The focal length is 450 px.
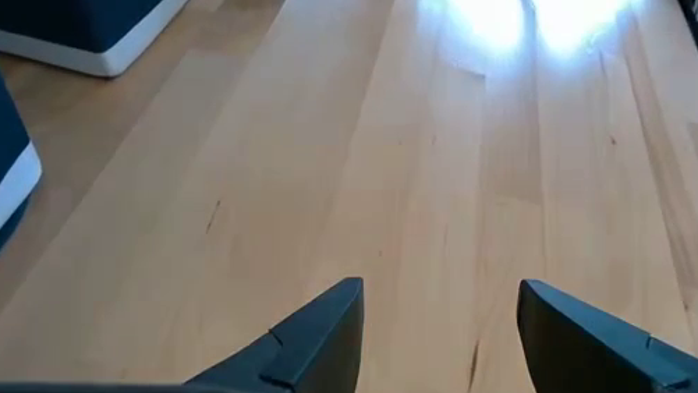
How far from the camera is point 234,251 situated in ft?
0.911

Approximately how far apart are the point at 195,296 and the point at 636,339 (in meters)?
0.237

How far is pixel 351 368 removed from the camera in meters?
0.093

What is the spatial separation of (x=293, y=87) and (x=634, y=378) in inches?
13.12

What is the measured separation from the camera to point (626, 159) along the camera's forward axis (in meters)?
0.351

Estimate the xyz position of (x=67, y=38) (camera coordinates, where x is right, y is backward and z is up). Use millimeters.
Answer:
(-180, -311, 101)

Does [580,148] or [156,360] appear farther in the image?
[580,148]

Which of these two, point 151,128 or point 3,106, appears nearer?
point 3,106

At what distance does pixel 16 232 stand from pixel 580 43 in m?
0.489

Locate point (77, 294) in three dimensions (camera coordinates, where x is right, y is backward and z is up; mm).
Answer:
(-147, -254, -54)

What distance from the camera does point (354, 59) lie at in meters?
0.388

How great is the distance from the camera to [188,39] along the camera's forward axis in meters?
0.377

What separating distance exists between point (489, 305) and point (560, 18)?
34.9 cm

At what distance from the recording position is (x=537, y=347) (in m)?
0.086

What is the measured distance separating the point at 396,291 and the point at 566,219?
0.143m

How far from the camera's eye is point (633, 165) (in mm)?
349

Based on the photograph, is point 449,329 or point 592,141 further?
point 592,141

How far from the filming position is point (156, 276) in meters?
0.264

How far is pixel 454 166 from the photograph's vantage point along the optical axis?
1.092ft

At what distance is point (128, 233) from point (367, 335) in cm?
15.4

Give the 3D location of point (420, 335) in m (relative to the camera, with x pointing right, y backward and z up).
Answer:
(0.042, -0.260, -0.082)
